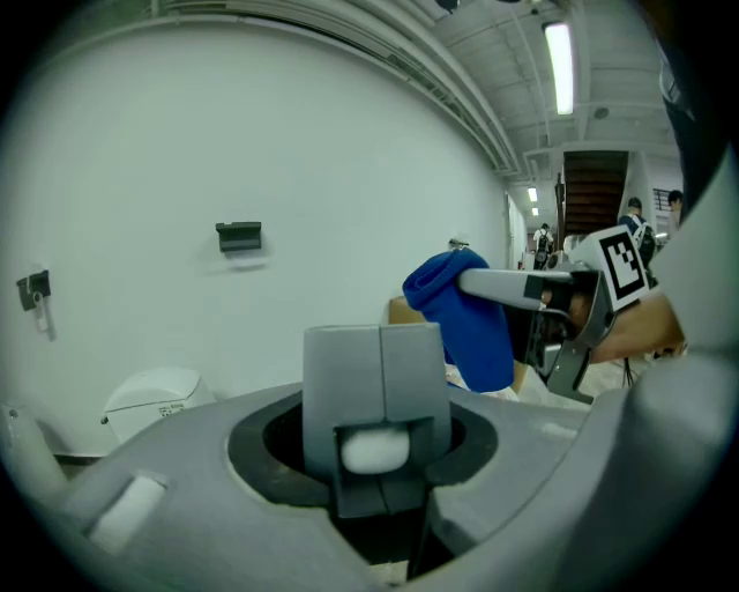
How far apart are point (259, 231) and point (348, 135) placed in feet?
2.556

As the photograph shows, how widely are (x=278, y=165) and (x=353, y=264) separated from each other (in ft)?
2.036

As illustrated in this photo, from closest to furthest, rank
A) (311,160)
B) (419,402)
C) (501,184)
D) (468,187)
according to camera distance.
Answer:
(419,402) → (311,160) → (468,187) → (501,184)

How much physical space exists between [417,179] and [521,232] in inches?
216.20

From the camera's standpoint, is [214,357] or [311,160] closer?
[214,357]

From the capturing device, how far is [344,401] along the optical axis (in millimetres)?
60

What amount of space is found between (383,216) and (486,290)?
101.6 centimetres

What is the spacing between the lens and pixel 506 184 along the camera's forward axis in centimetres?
298.4

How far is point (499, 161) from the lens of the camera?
84.13 inches

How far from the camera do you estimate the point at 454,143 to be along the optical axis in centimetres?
153.0

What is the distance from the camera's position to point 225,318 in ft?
2.012

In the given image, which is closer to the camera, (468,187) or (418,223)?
(418,223)

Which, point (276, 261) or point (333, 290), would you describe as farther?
point (333, 290)

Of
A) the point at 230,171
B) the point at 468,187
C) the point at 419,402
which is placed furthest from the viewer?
the point at 468,187

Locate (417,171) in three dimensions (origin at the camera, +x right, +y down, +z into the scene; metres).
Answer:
(0.414, -0.962, 1.190)

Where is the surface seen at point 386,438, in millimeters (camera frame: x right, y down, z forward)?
(9, 62, 61)

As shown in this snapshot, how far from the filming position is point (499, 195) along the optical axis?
2.662 metres

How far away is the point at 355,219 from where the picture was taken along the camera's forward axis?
924mm

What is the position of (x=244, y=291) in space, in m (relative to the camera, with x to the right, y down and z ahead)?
(-0.509, -0.005, 0.651)

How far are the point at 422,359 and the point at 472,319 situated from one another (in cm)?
13.7

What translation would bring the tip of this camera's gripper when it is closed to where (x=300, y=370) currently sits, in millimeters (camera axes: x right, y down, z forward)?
(-346, 354, 735)

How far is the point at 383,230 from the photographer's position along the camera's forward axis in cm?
105.7

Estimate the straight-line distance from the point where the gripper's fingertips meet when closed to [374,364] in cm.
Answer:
5.3

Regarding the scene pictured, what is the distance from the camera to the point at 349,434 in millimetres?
62

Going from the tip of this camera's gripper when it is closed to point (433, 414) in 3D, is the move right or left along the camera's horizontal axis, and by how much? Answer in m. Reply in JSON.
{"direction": "right", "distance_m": 0.020}

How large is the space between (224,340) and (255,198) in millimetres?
623

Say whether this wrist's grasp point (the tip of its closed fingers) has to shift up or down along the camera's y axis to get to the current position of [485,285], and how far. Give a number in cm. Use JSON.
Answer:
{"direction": "up", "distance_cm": 6.1}
